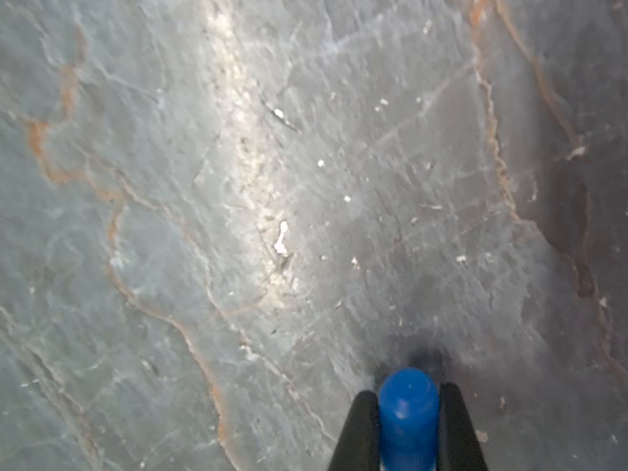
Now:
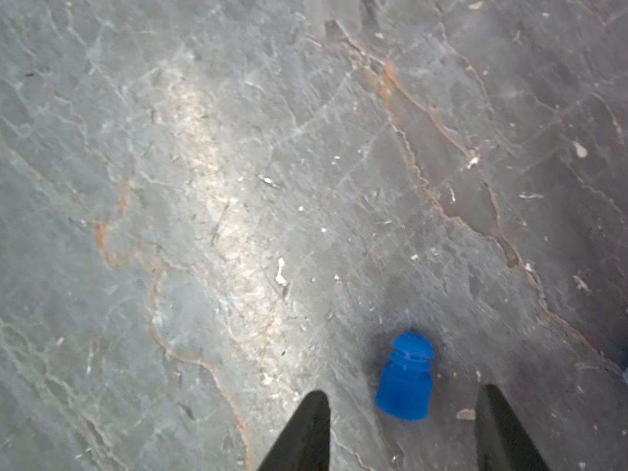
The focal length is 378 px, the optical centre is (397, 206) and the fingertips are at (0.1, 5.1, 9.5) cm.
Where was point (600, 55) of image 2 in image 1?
out of view
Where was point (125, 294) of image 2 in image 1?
[73, 222]
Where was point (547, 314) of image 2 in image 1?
[606, 358]
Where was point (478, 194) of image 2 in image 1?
[569, 197]
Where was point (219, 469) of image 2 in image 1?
[187, 429]
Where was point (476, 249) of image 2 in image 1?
[544, 266]
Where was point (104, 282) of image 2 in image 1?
[45, 202]
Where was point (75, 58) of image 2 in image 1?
out of view
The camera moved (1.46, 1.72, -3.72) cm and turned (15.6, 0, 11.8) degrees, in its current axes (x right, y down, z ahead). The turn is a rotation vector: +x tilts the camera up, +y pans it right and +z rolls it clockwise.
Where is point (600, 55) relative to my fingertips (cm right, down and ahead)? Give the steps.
Match in image 1: out of view, so can't triangulate
Estimated depth ≈ 12.1 cm
Right of the camera ≈ 6.5 cm
Down from the camera ≈ -4.5 cm
Offset = (right, down, depth) − fingertips = (6.5, -4.5, 12.1) − (0.1, 5.1, 9.5) = (6.4, -9.6, 2.6) cm
Would the fingertips close on that exact spot? no
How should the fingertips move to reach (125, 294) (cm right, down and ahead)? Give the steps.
Match in image 1: (73, 222)
Lens distortion: small
With the camera's turn undone = (73, 222) rotated by (-15.6, 0, -11.8) degrees = (70, 401)
Parallax in y = 401 − 294 = 107 px
Pixels from centre = 401 − 206 = 195 px
Depth = (focal length × move down − pixels from centre × move ahead) ÷ parallax = (378 × 1.72 − 195 × (-3.72)) ÷ 107 = (650.16 − (-725.4)) ÷ 107 = 1375.56 ÷ 107 = 12.9 cm
Right of the camera ≈ -9.3 cm
Down from the camera ≈ 2.8 cm
Offset = (right, down, depth) − fingertips = (-9.3, 2.8, 12.9) − (0.1, 5.1, 9.5) = (-9.4, -2.3, 3.4) cm
Would the fingertips close on that exact spot? no
